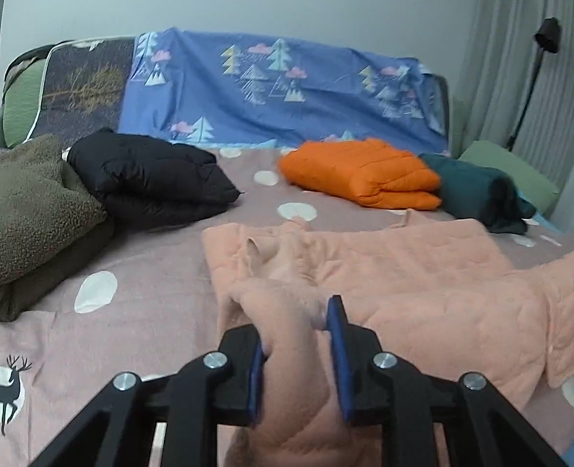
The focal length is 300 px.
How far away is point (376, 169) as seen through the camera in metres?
0.559

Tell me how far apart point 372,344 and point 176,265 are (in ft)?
1.053

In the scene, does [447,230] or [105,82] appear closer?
[447,230]

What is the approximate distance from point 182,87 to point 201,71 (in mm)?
98

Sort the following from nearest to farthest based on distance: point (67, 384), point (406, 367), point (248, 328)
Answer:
point (406, 367) < point (248, 328) < point (67, 384)

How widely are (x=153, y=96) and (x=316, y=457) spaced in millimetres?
1195

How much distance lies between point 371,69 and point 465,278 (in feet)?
3.800

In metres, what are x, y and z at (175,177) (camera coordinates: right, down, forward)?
(-0.164, -0.081, 0.411)

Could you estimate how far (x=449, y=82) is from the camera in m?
1.397

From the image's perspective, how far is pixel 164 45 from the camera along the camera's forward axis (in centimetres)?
96.9

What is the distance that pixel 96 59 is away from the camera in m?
0.912

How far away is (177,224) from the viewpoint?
0.430m

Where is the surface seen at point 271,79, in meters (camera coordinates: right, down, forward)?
(-0.067, -0.620, 1.090)

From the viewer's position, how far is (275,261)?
0.313 m

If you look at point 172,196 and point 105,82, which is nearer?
point 172,196

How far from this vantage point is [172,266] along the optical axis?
36.1cm

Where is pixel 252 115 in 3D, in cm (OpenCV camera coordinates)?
(-13.7, -45.9, 109.4)

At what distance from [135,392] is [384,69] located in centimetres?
142.7

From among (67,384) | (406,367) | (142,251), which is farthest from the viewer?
(142,251)

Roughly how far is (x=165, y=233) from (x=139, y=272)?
9.0 cm

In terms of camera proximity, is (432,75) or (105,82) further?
(432,75)

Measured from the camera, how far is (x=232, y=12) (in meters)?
1.026

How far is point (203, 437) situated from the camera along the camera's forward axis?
0.052m
